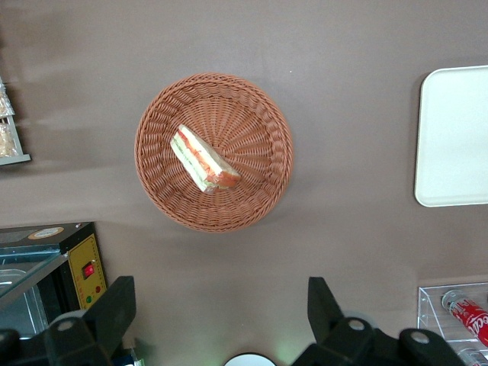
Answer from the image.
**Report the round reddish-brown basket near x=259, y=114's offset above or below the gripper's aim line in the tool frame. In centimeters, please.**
Up by 12.1 cm.

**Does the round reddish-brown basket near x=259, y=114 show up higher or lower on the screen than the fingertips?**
Higher.

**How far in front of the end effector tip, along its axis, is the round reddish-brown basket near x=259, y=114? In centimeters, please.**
41.8 cm.

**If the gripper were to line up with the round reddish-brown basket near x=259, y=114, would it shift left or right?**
Right.

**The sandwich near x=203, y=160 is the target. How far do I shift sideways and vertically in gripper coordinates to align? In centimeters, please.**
Left by 5.6 cm and up by 4.0 cm.

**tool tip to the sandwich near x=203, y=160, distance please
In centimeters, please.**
35.0 cm.

